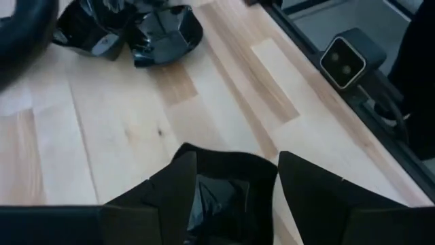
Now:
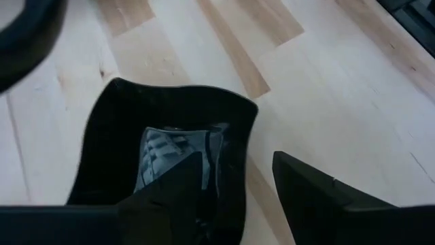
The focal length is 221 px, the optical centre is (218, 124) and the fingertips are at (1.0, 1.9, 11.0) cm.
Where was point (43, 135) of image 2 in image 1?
[114, 175]
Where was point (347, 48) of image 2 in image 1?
[327, 129]
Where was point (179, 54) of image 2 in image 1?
[217, 124]
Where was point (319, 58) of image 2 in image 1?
[309, 134]
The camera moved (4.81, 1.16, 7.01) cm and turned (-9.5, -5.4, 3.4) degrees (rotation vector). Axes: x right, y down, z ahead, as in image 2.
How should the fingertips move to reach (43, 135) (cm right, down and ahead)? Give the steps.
Same point in image 1: (114, 175)
Lens distortion: small
Without the rotation = (114, 175) rotated by (9.5, 5.4, -3.4) degrees = (143, 141)
Parallax in x = 143 - 43 = 100 px
Pixels from centre = 143 - 218 = -75 px
Depth = (focal length * move right - pixels from centre * move ahead) / parallax = (221 * 4.81 - (-75) * 7.01) / 100 = (1063.01 - (-525.75)) / 100 = 1588.76 / 100 = 15.9 cm
Right of the camera ≈ -12.8 cm
Down from the camera ≈ 0.8 cm
From the fingertips = (right, down, depth) - fingertips = (-12.8, 0.8, 15.9) - (1.0, 1.9, 11.0) = (-13.8, -1.1, 4.9) cm
Is that point where the fingertips would close? no
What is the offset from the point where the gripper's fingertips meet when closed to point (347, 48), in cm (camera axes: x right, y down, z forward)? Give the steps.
Same point in image 1: (327, 129)
Lens distortion: small
Without the rotation = (327, 129) rotated by (9.5, 5.4, -3.4) degrees = (355, 84)
Parallax in y = 84 - 48 = 36 px
Pixels from centre = 84 - 124 = -40 px
Depth = (focal length * move down - pixels from centre * move ahead) / parallax = (221 * 1.16 - (-40) * 7.01) / 36 = (256.36 - (-280.4)) / 36 = 536.76 / 36 = 14.9 cm
Right of the camera = (x - centre x) * depth / focal length = (347 - 218) * 14.9 / 221 = 8.7 cm
Down from the camera = (y - centre y) * depth / focal length = (48 - 124) * 14.9 / 221 = -5.1 cm
From the fingertips = (right, down, depth) - fingertips = (8.7, -5.1, 14.9) - (1.0, 1.9, 11.0) = (7.7, -7.0, 3.9) cm
Is that point where the fingertips would close? no
